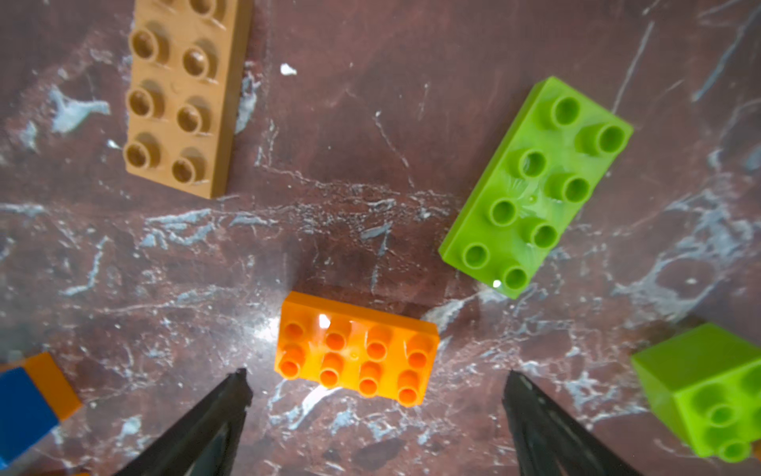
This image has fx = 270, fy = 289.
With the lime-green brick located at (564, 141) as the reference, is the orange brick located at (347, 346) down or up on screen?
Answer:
down
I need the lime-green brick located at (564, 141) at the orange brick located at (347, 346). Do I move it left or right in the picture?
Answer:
left
